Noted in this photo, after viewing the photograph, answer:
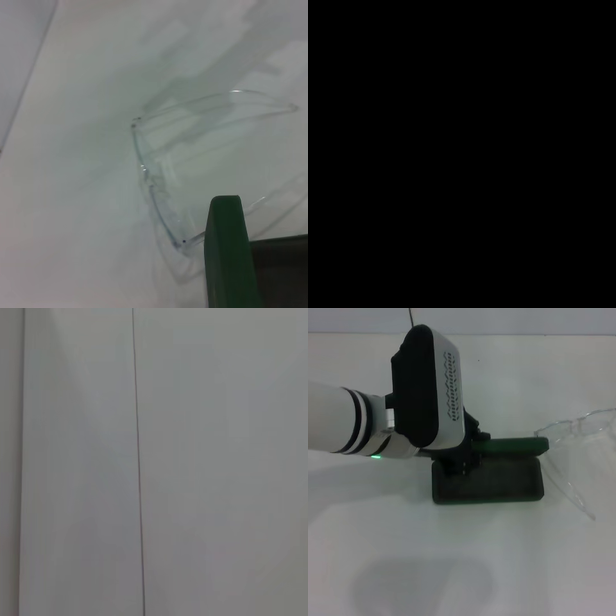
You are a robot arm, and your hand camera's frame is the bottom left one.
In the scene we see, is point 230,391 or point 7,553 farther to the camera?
point 7,553

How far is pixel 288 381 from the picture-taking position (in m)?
0.475

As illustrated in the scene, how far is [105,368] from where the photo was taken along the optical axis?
2.485 ft

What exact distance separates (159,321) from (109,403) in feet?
0.571

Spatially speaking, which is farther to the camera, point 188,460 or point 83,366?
point 83,366

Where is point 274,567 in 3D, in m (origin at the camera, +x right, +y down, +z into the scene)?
(0.146, 0.127, 0.462)

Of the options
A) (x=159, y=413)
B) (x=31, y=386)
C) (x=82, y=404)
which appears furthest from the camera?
(x=31, y=386)

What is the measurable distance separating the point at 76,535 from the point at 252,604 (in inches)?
15.42

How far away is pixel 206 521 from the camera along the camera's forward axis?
0.542 metres

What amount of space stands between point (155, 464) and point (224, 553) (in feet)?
0.621

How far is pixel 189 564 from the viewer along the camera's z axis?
1.824ft

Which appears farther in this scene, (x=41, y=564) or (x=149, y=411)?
(x=41, y=564)

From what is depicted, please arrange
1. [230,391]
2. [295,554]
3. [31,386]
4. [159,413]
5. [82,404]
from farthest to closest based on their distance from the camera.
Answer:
[31,386] > [82,404] > [159,413] > [230,391] > [295,554]

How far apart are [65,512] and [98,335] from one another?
0.359m

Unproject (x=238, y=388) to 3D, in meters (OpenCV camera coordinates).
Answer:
(0.117, -0.102, 0.528)

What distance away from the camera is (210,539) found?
0.535 metres

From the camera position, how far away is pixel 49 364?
0.911m

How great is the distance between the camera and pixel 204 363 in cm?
57.7

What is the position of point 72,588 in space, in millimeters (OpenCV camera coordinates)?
(-154, 240, 752)

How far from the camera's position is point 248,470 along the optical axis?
0.503 meters

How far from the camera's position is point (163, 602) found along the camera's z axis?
0.583 metres

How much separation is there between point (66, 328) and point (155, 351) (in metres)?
0.307

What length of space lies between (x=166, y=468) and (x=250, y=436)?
0.156m
